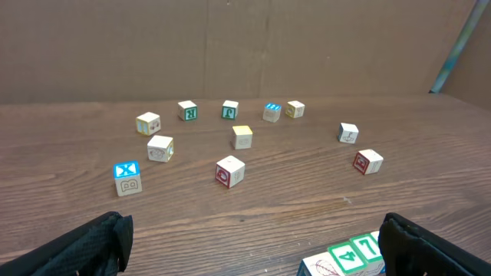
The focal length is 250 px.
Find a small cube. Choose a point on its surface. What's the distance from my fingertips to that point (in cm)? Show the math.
Where the fingertips would meet: at (244, 227), depth ≈ 9.5 cm
Small cube: at (159, 146), depth ≈ 37.6 cm
Forward = object depth − fingertip depth = 37.6 − 9.5 = 28.1 cm
Right of the fingertips ≈ -13.1 cm
Down from the fingertips ≈ -2.4 cm
Total distance = √(forward² + right² + down²) = √(28.1² + (-13.1)² + (-2.4)²) = 31.1 cm
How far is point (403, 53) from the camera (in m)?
0.772
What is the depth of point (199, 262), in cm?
25.7
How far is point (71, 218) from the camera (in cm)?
28.5
